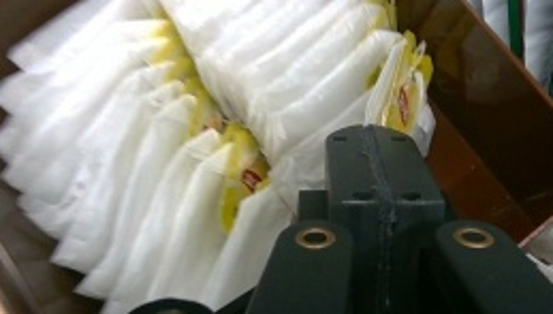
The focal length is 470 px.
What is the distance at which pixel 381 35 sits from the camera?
13.6cm

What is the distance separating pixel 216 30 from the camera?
0.438 ft

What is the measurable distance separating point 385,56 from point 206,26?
0.052 m

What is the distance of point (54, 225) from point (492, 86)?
0.405 ft

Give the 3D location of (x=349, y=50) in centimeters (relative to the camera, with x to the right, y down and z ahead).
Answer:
(2.1, -3.0, 13.3)

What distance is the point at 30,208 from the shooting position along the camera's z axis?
0.124 m

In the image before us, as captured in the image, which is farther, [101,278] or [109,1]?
[109,1]

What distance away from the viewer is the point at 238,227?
122 mm

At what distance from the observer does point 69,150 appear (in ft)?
0.426

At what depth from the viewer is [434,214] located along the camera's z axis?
8.3 centimetres

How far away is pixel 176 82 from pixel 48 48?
3.5cm

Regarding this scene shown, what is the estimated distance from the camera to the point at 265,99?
128mm

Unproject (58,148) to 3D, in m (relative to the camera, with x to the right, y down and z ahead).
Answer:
(-0.057, -0.002, 0.130)

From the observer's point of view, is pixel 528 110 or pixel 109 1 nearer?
pixel 528 110

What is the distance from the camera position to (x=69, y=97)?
13.2 centimetres

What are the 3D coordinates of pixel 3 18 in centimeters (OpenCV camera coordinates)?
(-6.9, -3.5, 12.8)

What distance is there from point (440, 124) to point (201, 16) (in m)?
0.087

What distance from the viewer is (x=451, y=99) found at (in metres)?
0.149

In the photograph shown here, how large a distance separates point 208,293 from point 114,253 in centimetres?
2.5
